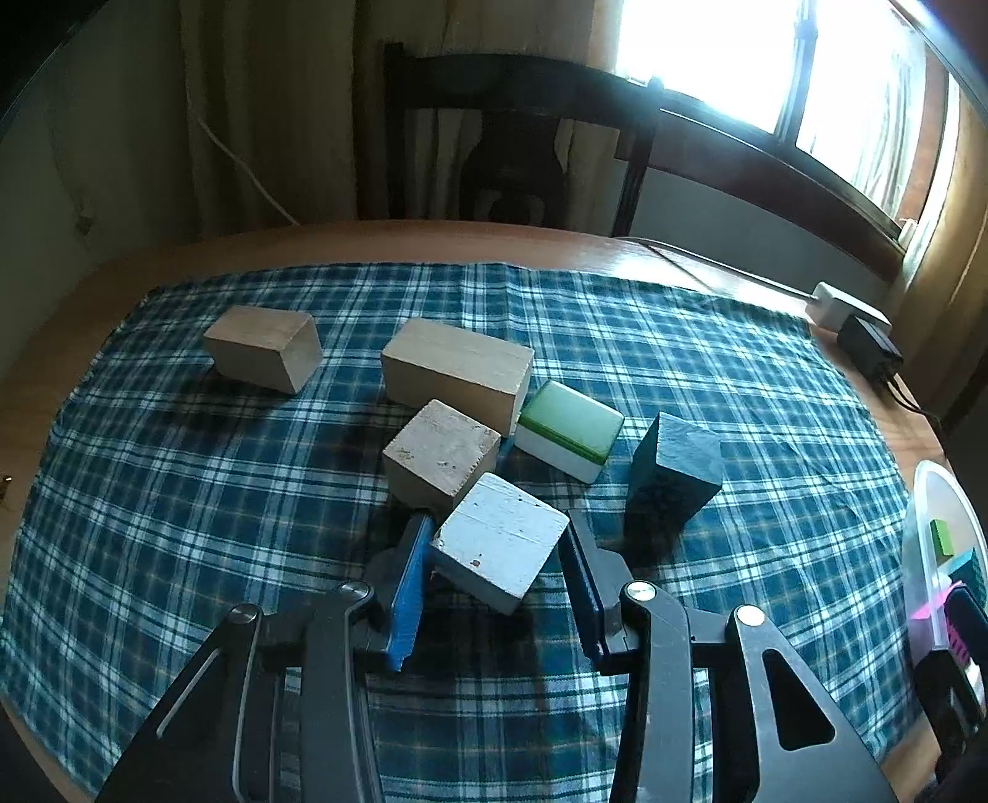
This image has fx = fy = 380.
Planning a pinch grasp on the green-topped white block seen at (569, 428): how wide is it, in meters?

About 0.038m.

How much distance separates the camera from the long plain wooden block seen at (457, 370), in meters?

The camera is 0.150m from the long plain wooden block seen at (457, 370).

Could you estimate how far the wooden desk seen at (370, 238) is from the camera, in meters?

Roughly 0.296m.

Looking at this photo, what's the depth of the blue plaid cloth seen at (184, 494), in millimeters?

Somewhere near 127mm.

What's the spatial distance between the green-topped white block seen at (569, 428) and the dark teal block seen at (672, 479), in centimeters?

Approximately 4.5cm.

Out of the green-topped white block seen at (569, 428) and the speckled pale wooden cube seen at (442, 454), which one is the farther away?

That would be the green-topped white block.

